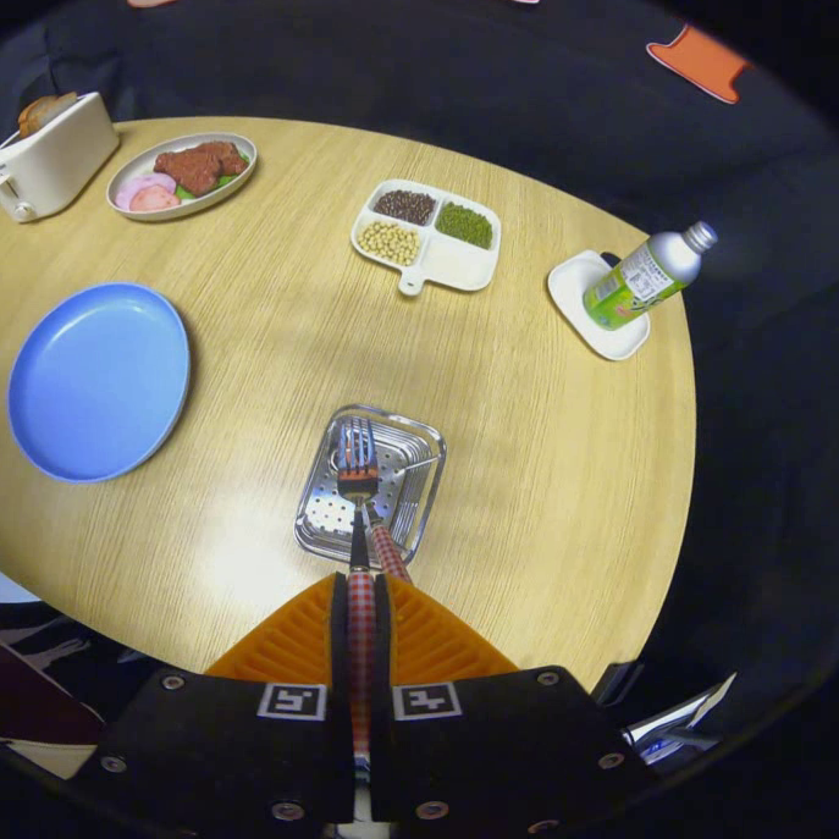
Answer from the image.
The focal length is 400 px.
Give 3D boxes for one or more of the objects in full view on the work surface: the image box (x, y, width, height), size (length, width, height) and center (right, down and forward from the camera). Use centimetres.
1. blue plate: [7, 283, 184, 199], [20.9, 20.5, 1.9], [-29.1, -4.1, 26.3] cm

